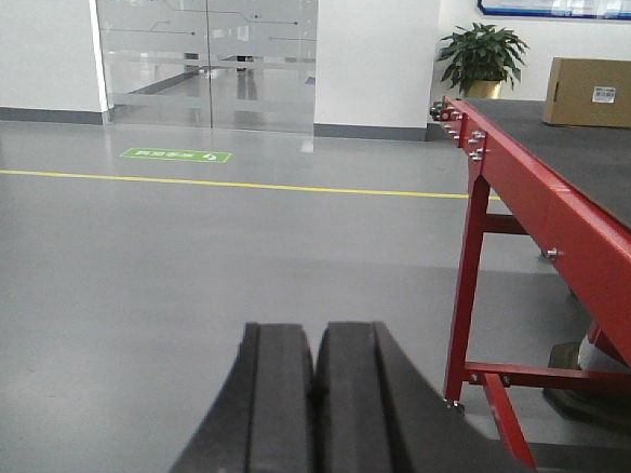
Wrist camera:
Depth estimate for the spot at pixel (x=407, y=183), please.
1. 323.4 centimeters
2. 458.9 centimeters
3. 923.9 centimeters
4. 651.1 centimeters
1
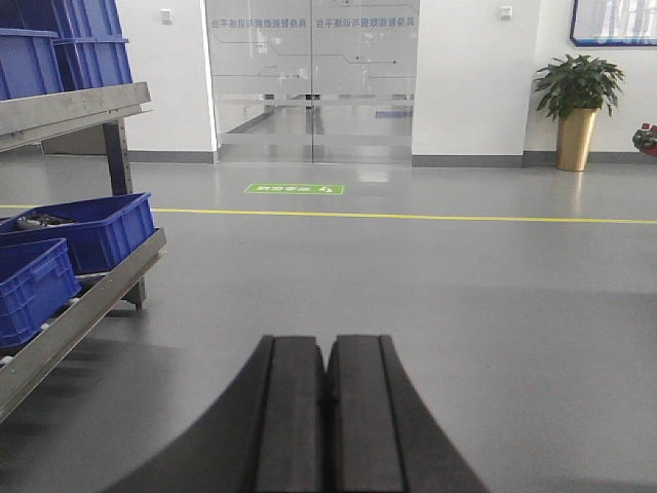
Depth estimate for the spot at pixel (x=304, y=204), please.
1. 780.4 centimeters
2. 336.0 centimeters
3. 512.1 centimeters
2
